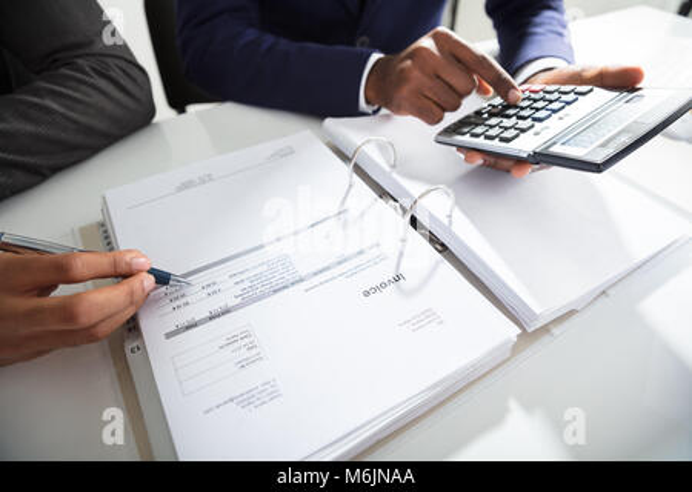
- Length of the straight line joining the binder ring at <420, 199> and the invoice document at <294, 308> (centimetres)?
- 12.3 cm
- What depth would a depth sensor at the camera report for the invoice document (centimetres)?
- 29.5 cm
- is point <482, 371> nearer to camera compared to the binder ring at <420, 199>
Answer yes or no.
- Yes
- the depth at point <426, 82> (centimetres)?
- 42.7 cm
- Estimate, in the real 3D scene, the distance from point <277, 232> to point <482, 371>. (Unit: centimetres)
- 17.4 cm
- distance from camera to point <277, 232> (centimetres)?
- 34.3 cm
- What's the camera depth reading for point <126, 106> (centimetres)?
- 45.8 cm
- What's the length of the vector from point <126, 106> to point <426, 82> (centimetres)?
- 30.0 cm
